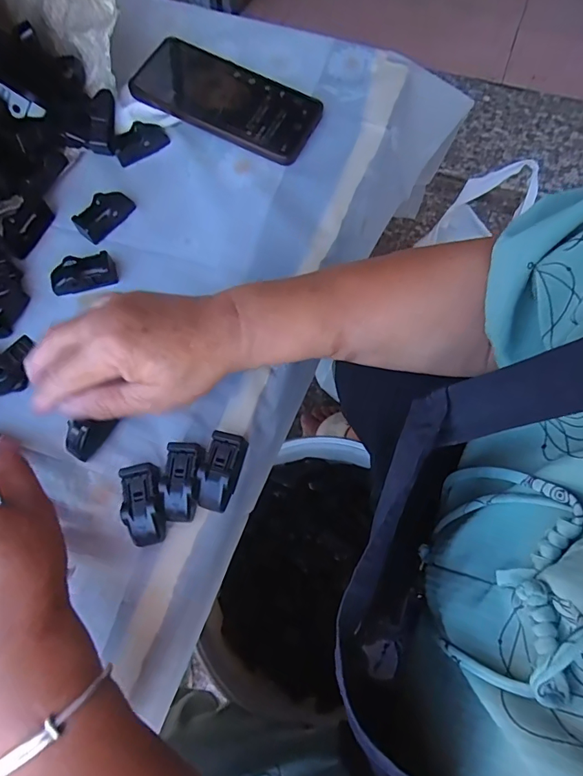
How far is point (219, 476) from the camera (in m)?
0.287
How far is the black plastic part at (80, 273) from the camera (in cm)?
35.4
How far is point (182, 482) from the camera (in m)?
0.285
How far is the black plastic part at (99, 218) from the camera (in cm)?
37.4
